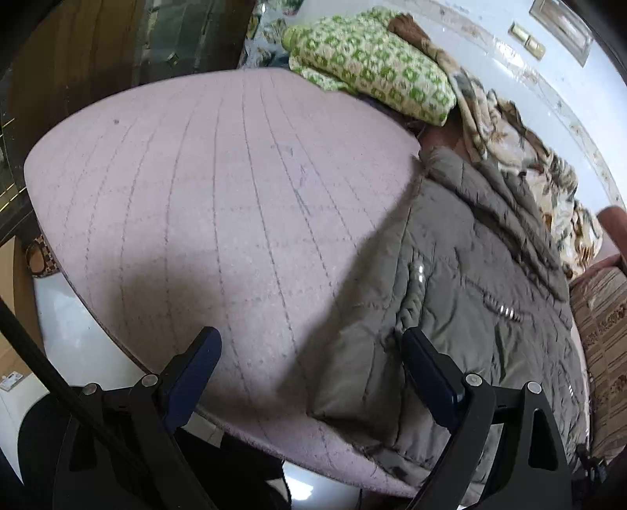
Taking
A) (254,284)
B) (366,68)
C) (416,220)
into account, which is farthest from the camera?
(366,68)

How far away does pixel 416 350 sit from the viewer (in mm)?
96

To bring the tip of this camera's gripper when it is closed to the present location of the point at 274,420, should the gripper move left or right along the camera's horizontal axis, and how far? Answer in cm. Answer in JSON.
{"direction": "left", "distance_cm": 2.0}

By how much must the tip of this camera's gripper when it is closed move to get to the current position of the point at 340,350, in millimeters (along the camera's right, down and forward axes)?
(14, 8, -19)

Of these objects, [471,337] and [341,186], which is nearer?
[471,337]

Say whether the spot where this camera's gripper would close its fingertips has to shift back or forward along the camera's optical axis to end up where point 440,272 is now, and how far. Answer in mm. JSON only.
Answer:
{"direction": "forward", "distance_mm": 36}

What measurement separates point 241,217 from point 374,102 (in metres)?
0.644

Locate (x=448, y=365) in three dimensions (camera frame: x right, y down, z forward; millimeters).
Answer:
(54, 41, 78)

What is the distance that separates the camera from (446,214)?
0.777 feet

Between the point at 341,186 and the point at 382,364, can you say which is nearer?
the point at 382,364

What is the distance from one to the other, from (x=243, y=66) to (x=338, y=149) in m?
0.792

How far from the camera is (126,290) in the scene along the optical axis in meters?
0.113

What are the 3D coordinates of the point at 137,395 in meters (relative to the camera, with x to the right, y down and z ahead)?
(-0.057, 0.044, 0.054)

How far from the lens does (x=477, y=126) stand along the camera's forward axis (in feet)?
1.522

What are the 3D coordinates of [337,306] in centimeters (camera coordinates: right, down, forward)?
(1.6, 2.8, 15.1)

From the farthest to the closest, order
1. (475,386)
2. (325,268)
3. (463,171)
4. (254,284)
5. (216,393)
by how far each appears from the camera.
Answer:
(463,171) > (325,268) > (254,284) > (216,393) > (475,386)

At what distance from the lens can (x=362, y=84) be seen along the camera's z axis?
1.689 ft

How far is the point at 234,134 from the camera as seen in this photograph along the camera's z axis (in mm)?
233

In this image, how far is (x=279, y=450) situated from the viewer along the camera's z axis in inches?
3.94

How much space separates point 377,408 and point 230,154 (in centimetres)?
23.1

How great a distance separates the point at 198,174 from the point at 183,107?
175mm

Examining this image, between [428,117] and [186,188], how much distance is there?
61.1 cm

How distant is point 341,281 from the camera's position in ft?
0.532

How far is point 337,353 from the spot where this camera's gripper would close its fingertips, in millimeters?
26

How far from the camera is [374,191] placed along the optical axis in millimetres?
260

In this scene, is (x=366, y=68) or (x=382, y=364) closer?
(x=382, y=364)

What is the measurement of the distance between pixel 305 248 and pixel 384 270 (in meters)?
0.056
